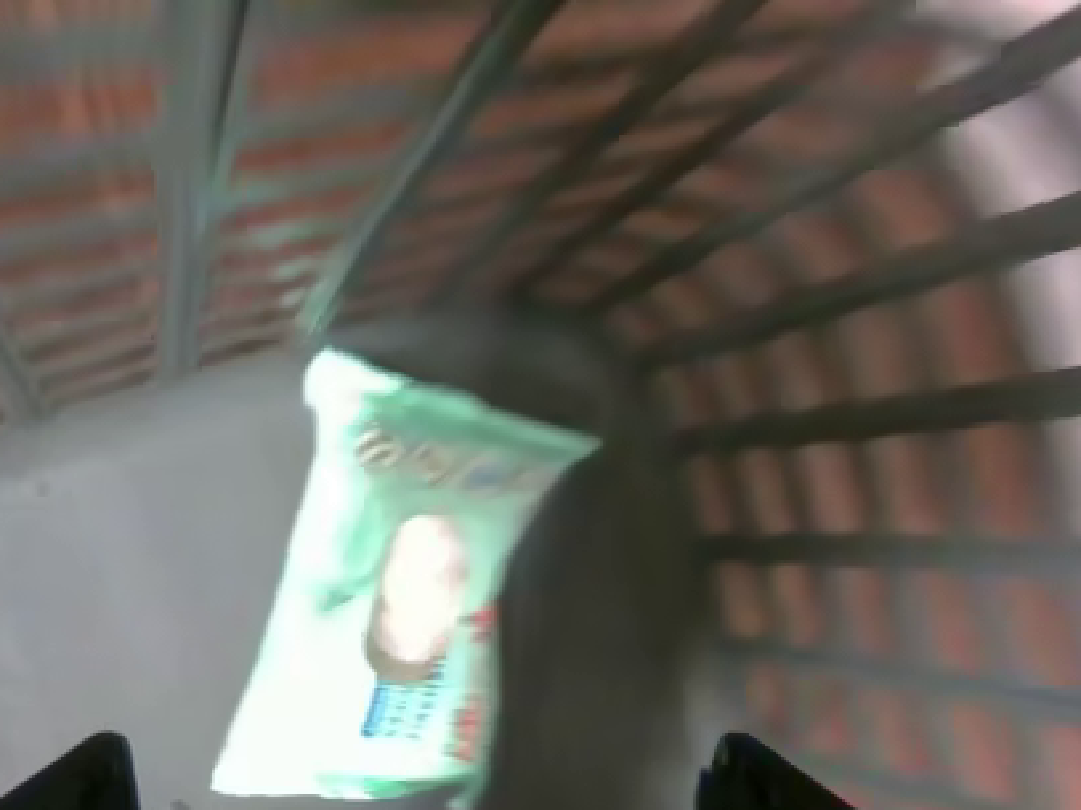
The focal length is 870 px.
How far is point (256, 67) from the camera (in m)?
0.086
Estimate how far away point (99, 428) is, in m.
0.230
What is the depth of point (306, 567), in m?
0.244
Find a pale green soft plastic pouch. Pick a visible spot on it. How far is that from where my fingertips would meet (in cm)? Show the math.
Where the fingertips would meet: pixel (404, 785), depth ≈ 9.5 cm
Pale green soft plastic pouch: pixel (362, 726), depth ≈ 23.7 cm
Ahead = object depth - fingertip depth = 23.7 - 9.5 = 14.2 cm
Right of the fingertips ≈ -1.3 cm
Down from the fingertips ≈ 3.4 cm
Total distance = sqrt(ahead^2 + right^2 + down^2) = sqrt(14.2^2 + (-1.3)^2 + 3.4^2) = 14.7 cm
